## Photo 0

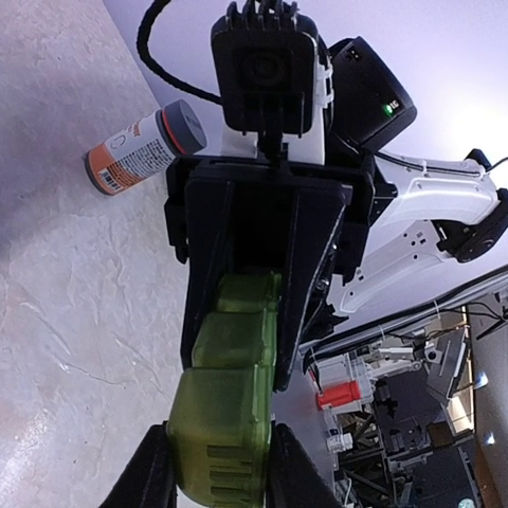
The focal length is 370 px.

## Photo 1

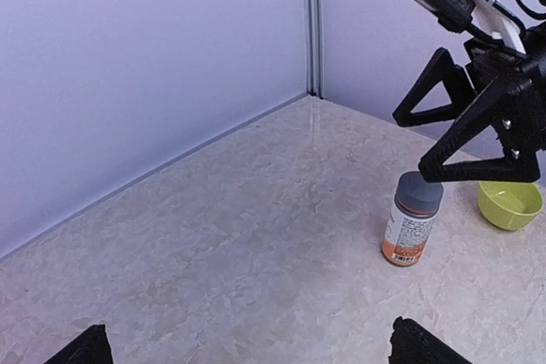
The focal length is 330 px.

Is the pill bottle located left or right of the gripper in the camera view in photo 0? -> left
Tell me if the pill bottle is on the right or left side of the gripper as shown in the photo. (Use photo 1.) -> right
